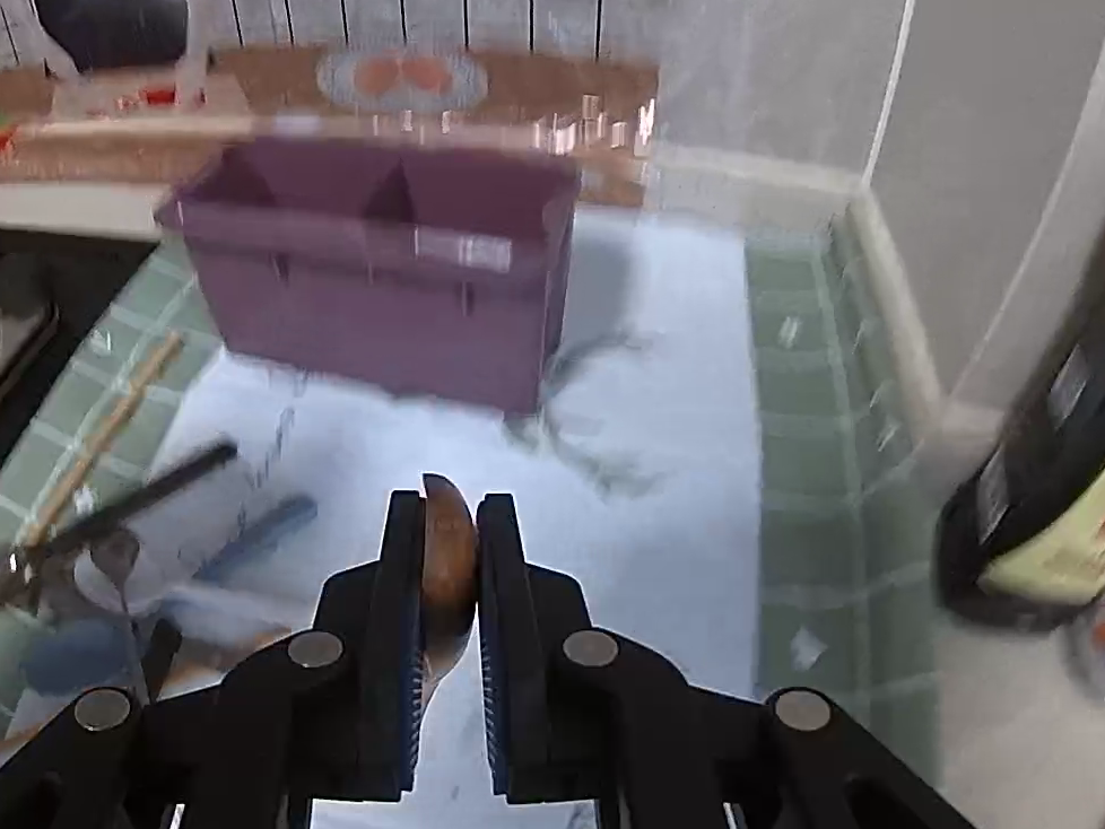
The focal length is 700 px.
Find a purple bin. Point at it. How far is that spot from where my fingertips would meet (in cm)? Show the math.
Where the fingertips would meet: at (457, 525), depth ≈ 12.9 cm
Purple bin: at (394, 267), depth ≈ 29.6 cm
Ahead = object depth - fingertip depth = 29.6 - 12.9 = 16.7 cm
Right of the fingertips ≈ -2.5 cm
Down from the fingertips ≈ -6.5 cm
Distance = √(ahead² + right² + down²) = √(16.7² + (-2.5)² + (-6.5)²) = 18.1 cm
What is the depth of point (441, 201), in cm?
35.6
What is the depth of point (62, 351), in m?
0.392
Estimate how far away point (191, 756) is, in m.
0.064
